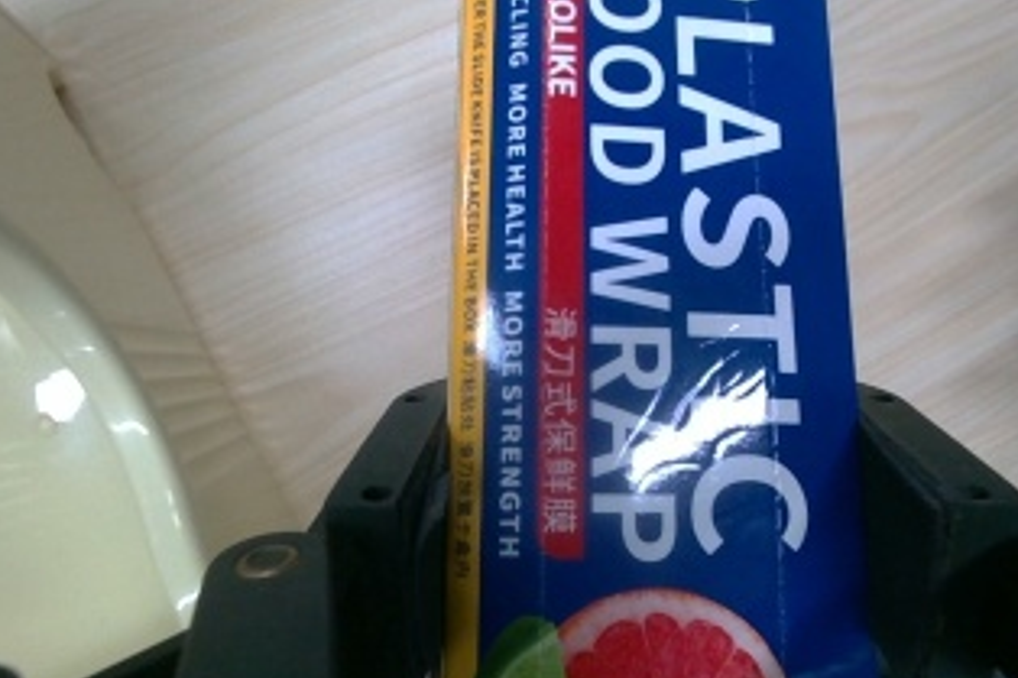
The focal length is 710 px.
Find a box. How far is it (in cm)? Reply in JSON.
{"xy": [659, 650], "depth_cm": 8.1}
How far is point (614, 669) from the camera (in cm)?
8.0
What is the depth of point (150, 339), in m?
0.220
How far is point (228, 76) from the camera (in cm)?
28.8
